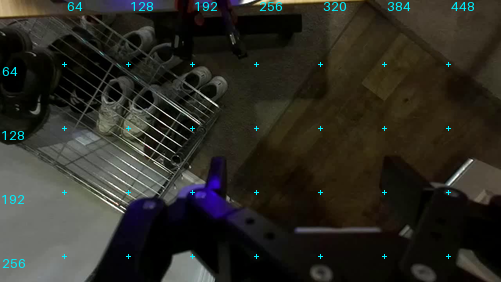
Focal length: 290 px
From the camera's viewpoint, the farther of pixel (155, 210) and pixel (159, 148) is pixel (159, 148).
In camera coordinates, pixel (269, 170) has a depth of 1.49m.
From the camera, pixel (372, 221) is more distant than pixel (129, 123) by 0.40m.
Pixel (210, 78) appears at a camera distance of 1.34m.
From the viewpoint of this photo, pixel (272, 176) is 1.50m away.
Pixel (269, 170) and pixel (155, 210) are 1.41m apart.
